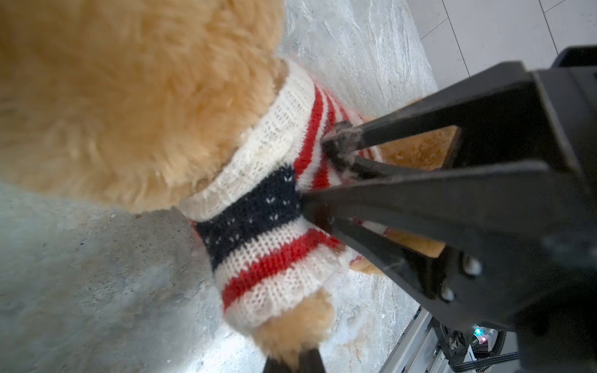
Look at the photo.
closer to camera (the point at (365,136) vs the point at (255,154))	the point at (255,154)
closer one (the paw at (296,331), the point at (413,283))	the paw at (296,331)
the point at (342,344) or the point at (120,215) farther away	the point at (342,344)
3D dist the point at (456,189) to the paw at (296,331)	2.4 inches
